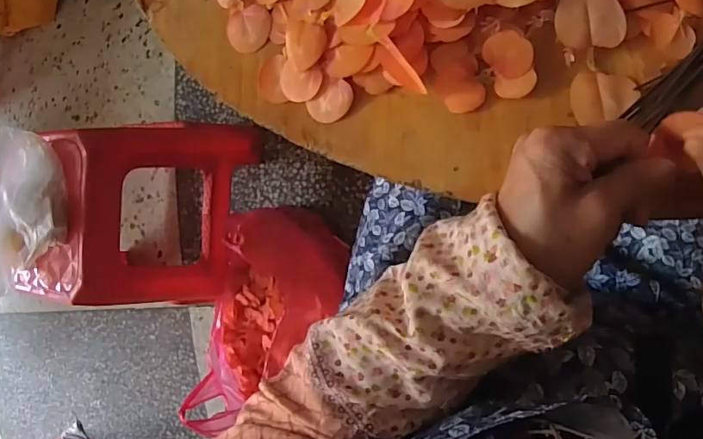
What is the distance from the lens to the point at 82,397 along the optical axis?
1428mm

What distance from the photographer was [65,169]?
774mm

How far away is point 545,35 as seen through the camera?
28.9 cm

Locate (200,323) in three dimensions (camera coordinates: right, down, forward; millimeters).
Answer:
(-381, 246, 1256)

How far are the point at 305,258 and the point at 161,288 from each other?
0.298 m

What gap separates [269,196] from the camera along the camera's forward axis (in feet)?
3.888

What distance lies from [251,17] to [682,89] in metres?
0.291

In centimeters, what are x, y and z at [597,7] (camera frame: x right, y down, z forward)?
(13.7, -13.0, 27.0)

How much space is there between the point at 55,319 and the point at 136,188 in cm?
51.4

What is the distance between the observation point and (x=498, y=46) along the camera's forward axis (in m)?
0.293

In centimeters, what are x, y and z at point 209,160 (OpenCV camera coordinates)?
(-28.1, -11.7, 101.1)

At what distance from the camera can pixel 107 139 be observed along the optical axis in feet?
2.564

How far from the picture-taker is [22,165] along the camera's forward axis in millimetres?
737

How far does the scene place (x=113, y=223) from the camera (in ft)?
2.666

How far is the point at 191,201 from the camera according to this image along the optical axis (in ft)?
4.149
